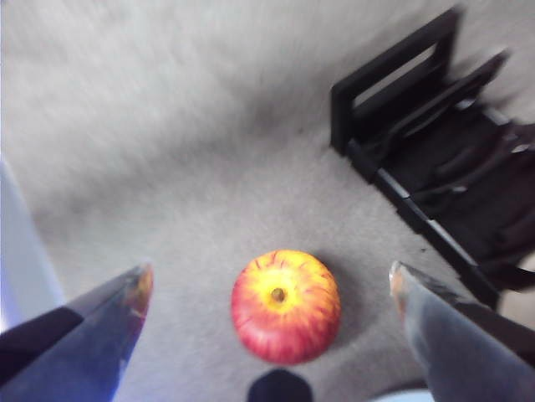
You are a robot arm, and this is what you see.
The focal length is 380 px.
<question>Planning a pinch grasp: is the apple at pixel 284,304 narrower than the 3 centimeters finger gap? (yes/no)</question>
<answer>no</answer>
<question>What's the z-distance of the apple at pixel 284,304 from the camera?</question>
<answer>about 22.1 centimeters</answer>
